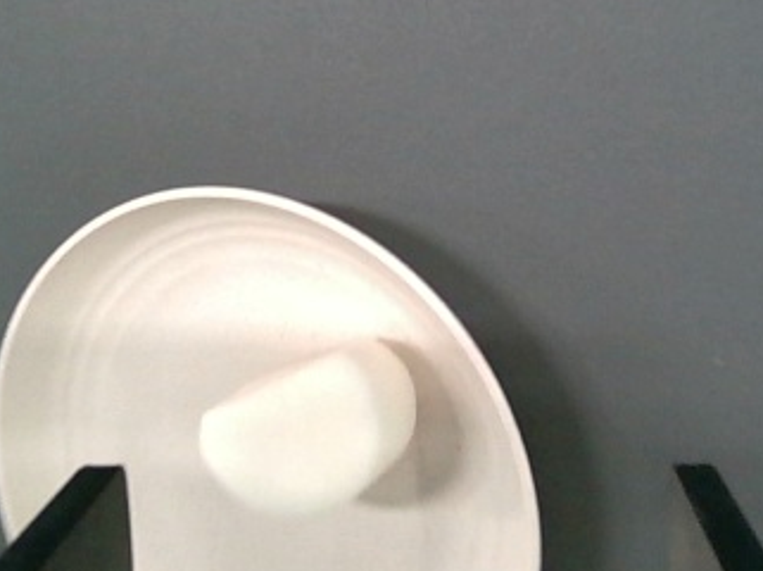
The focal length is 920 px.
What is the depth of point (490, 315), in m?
0.279
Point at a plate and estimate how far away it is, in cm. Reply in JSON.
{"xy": [141, 324], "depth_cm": 31.3}
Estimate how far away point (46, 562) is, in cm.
12.2
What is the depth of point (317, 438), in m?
0.271
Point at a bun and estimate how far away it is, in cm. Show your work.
Pixel: (312, 424)
Endpoints: (215, 479), (413, 393)
Apparent span = sqrt((413 - 215)**2 + (479 - 393)**2) = 216 px
True span ~ 6.5 cm
Distance = focal length * true span / apparent span = 920 * 6.5 / 216 = 27.7 cm
